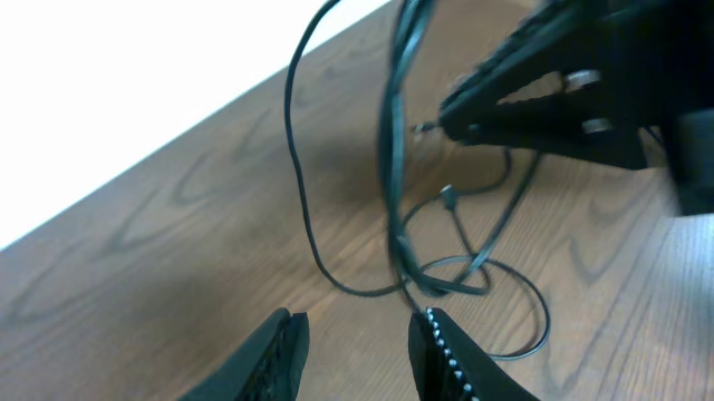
Compute the depth of pixel column 7, row 232 in camera coordinates.
A: 202 mm
B: 97 mm
C: 422 mm
Answer: C
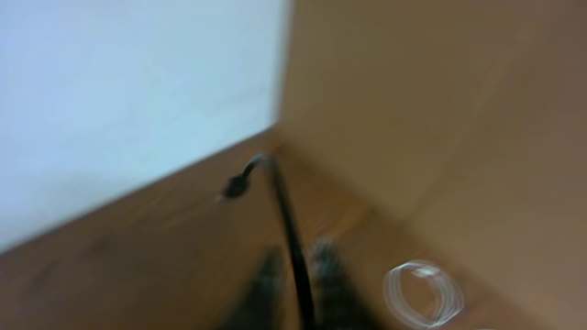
Compute the depth of pixel column 418, row 43 in camera coordinates.
A: 459 mm
B: 811 mm
Answer: A
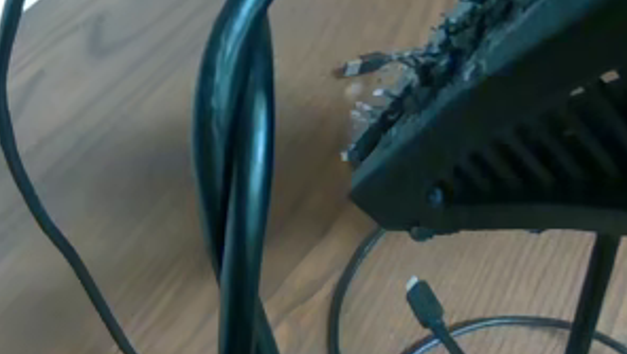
Compute the depth of pixel column 130, row 34 in camera coordinates.
A: 5345 mm
B: 1173 mm
C: 2503 mm
D: 549 mm
Answer: D
